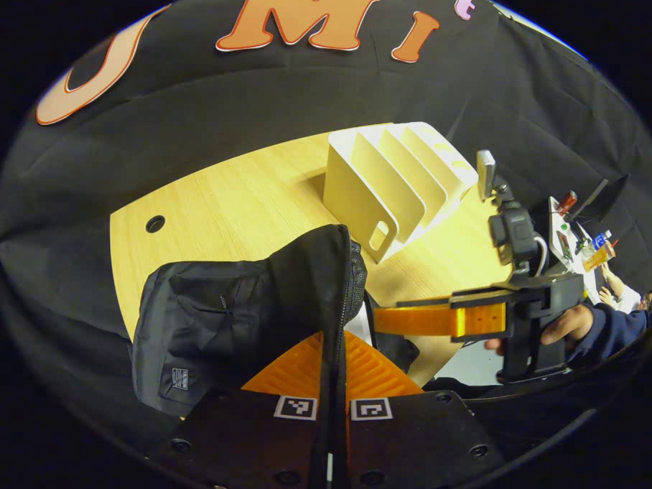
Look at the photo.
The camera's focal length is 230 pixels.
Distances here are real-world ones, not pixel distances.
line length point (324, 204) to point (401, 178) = 20 cm
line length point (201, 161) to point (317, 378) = 68 cm
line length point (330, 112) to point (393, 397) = 82 cm
